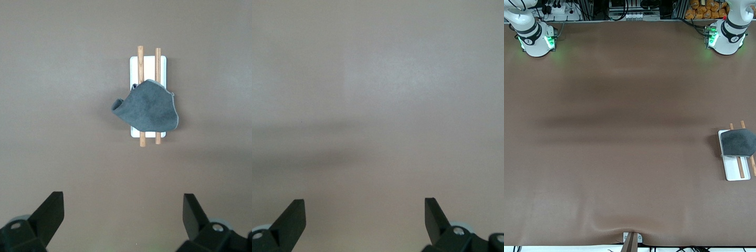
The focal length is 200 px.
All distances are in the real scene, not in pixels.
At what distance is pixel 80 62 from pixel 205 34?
374 mm

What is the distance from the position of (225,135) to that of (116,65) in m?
0.391

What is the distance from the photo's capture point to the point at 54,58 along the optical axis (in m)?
0.630

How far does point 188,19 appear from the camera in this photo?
0.569m

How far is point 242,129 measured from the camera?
0.591m

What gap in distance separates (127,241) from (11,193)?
1.416 ft

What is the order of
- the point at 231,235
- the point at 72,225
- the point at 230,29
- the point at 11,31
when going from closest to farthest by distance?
the point at 231,235, the point at 230,29, the point at 11,31, the point at 72,225

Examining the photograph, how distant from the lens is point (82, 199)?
68.3 cm

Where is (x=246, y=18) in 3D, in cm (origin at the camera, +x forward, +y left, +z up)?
(55.0, -33.7, 30.0)

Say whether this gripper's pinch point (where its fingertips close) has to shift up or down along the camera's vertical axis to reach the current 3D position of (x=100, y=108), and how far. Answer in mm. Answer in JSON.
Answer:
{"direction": "up", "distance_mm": 120}

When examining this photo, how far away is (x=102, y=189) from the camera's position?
67.0 cm

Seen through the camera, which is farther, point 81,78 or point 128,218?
point 128,218

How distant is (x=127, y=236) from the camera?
2.241 feet

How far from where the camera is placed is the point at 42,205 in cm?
13.0

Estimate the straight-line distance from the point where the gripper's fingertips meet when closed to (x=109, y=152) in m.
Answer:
0.490

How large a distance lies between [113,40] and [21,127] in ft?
1.318

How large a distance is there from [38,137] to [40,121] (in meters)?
0.054

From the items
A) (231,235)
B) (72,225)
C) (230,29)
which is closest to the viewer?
(231,235)

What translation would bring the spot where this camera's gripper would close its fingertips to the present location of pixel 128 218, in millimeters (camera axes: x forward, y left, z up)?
(509, -10, -243)

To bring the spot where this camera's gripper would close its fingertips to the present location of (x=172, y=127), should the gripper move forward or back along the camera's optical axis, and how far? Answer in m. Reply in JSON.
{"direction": "forward", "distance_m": 0.359}

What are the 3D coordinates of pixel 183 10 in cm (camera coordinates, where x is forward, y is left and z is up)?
(56.7, -16.1, 32.6)

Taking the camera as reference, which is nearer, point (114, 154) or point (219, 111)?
point (219, 111)

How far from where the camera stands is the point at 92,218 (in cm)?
68.8

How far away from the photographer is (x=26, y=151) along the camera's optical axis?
68.3 centimetres

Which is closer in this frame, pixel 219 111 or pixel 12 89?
pixel 219 111

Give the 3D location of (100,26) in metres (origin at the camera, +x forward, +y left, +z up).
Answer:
(0.600, 0.072, 0.293)

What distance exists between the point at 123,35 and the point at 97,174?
1.443 feet
